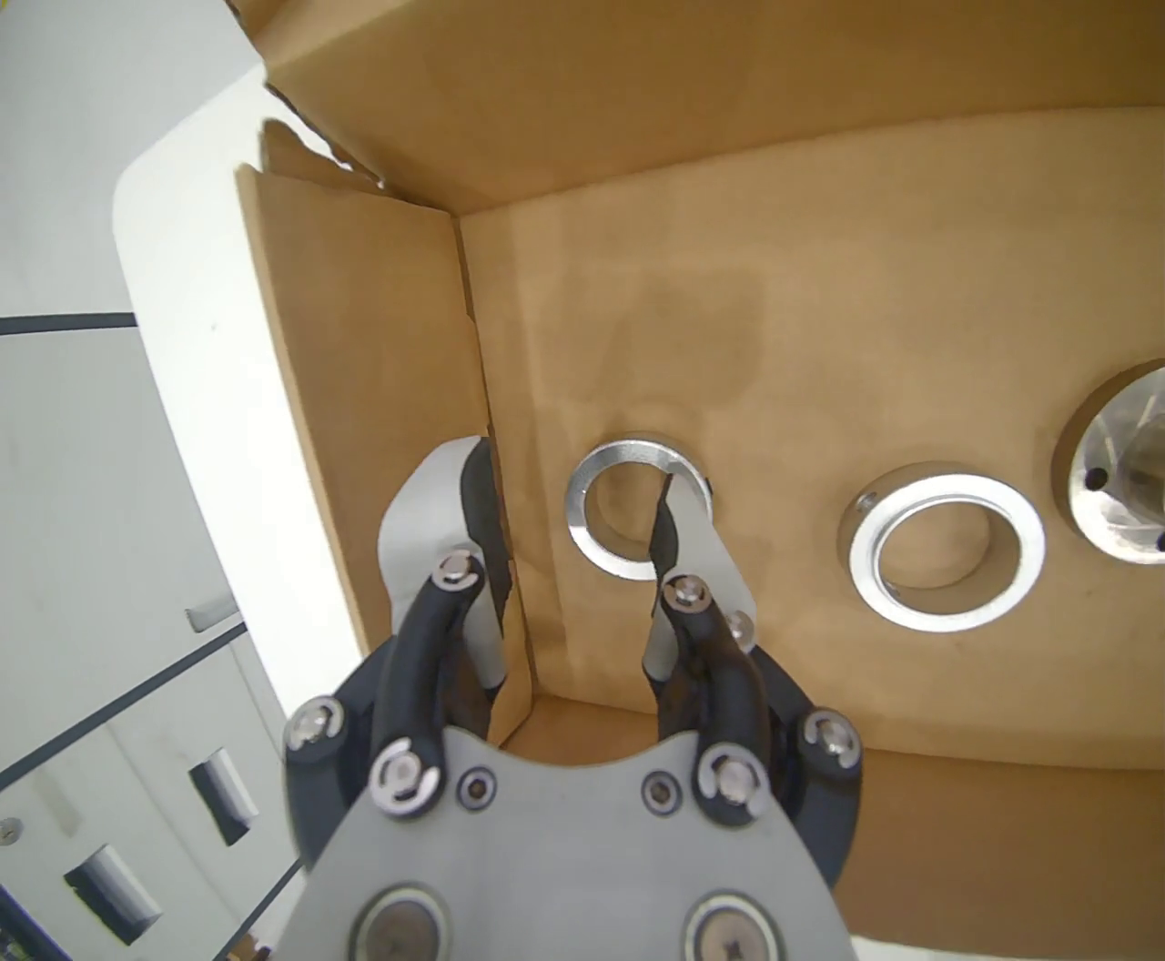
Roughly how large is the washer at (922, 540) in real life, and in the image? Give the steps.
Real size ≈ 5.2 cm
Opposite edges: (846, 509), (1031, 586)
Apparent size = sqrt((1031 - 846)^2 + (586 - 509)^2) = 200 px
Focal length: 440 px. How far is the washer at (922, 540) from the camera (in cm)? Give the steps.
Distance = focal length * real size / apparent size = 440 * 5.2 / 200 = 11.4 cm
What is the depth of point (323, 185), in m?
0.110
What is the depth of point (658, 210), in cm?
12.8
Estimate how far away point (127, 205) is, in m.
0.206
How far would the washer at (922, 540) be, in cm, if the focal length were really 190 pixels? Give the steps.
Distance = focal length * real size / apparent size = 190 * 5.2 / 200 = 4.9 cm
